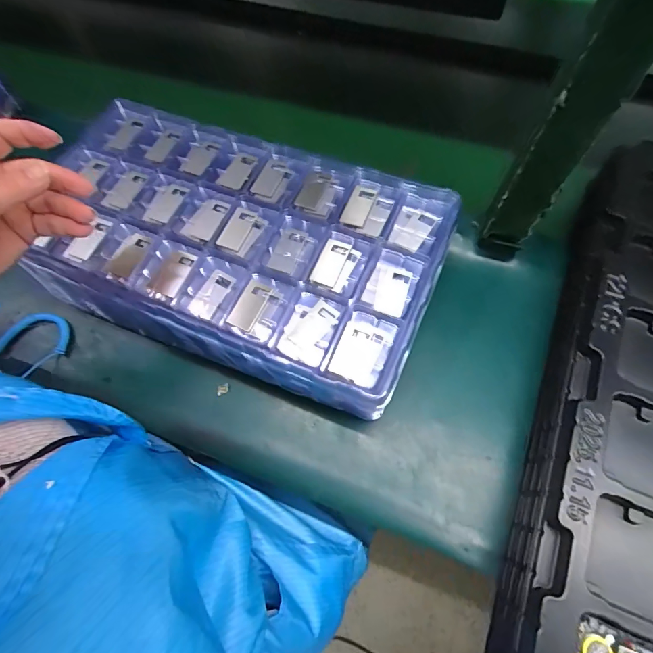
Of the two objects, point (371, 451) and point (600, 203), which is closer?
point (371, 451)

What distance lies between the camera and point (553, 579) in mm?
291

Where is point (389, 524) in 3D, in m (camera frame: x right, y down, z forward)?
(0.057, 0.182, 0.366)

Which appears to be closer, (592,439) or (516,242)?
(592,439)

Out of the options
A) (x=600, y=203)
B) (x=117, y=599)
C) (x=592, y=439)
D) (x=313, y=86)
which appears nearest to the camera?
(x=117, y=599)

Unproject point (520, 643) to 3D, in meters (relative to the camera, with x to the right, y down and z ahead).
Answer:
(0.139, 0.227, 0.284)

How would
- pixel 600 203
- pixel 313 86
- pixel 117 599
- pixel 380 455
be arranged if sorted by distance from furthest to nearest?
pixel 313 86 → pixel 600 203 → pixel 380 455 → pixel 117 599

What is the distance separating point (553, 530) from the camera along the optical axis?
0.309 metres

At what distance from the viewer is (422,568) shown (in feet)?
3.293

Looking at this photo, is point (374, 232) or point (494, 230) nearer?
point (374, 232)

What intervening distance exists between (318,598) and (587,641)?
26.5 cm

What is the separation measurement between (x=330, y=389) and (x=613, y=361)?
9.72 inches

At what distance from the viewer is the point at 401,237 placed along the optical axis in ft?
1.167

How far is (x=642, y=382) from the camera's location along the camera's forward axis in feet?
1.133

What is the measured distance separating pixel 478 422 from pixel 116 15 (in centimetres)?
83.3

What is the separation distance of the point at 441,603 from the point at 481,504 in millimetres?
781

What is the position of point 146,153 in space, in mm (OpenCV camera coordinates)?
(-184, -177, 406)

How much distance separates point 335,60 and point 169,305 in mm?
566

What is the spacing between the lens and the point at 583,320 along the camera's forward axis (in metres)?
0.375

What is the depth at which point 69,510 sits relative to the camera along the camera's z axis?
0.200 metres

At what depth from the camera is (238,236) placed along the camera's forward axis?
1.183 feet

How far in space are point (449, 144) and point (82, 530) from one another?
23.51 inches

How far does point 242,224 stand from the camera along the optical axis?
365 mm
